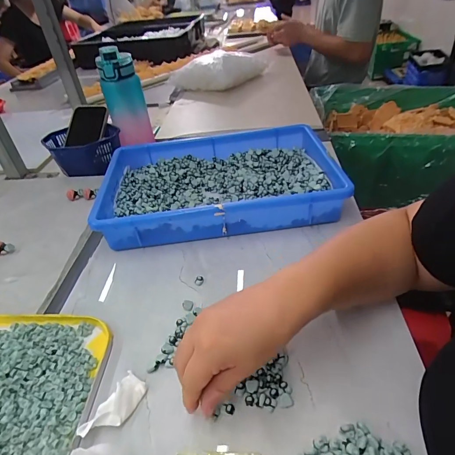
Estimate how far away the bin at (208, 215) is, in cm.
55.1
